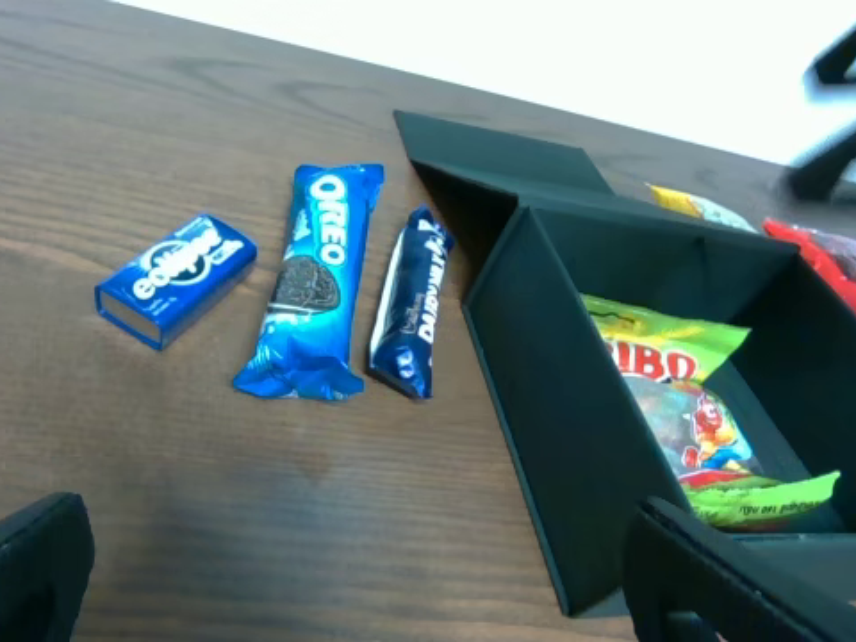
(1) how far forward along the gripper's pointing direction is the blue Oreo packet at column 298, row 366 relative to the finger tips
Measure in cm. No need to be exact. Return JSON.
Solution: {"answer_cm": 15}
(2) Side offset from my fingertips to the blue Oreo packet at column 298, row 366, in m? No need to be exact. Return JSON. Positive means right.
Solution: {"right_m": -0.02}
